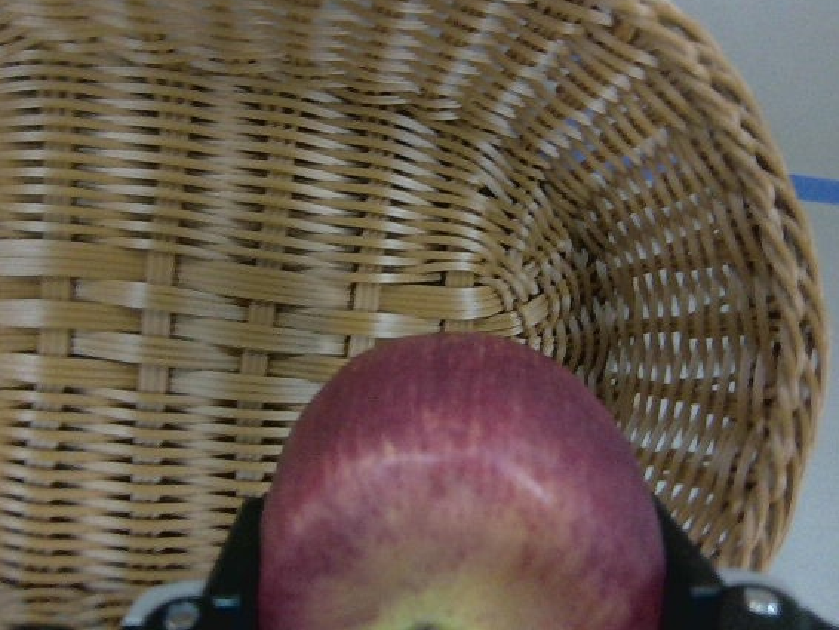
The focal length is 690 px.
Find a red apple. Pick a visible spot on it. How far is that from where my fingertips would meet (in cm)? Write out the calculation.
Where the fingertips would meet: pixel (445, 522), depth ≈ 16.0 cm
Red apple: pixel (458, 489), depth ≈ 10.8 cm
Forward = object depth − fingertip depth = 10.8 − 16.0 = -5.2 cm
Right of the fingertips ≈ -0.2 cm
Down from the fingertips ≈ -2.4 cm
Straight-line distance = √(forward² + right² + down²) = √((-5.2)² + (-0.2)² + (-2.4)²) = 5.7 cm
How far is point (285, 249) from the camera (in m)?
0.235
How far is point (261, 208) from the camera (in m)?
0.233
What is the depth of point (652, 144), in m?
0.223
